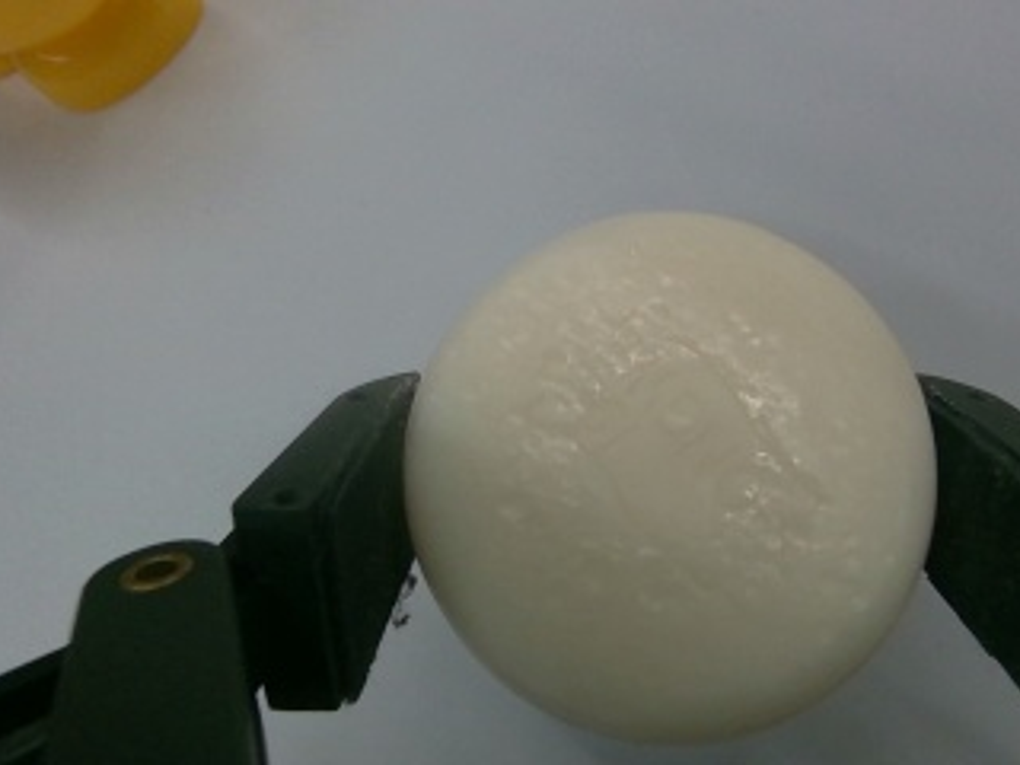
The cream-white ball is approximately 6cm in width.
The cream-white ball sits 8cm from the camera.
